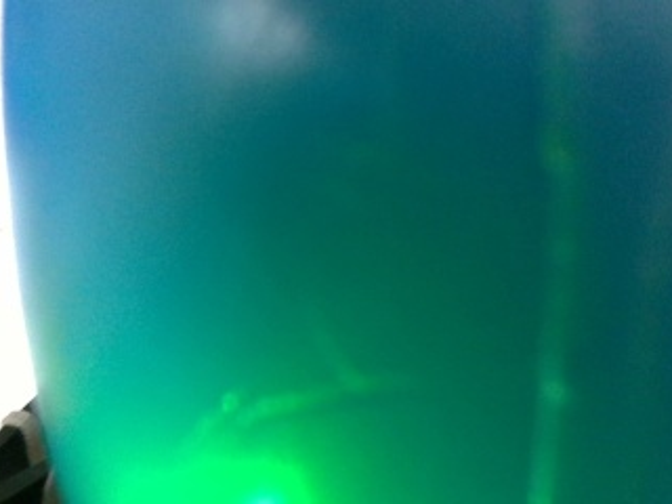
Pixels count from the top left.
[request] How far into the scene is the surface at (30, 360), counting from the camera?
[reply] 17.3 cm
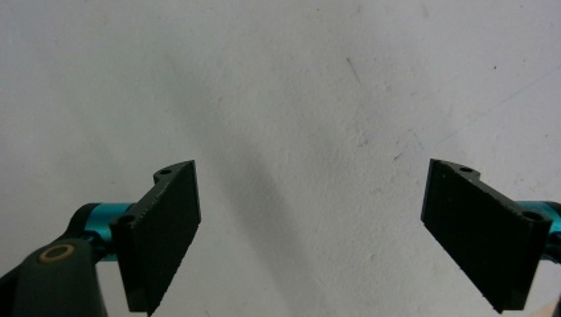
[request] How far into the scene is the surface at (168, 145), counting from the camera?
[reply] 15.0 cm
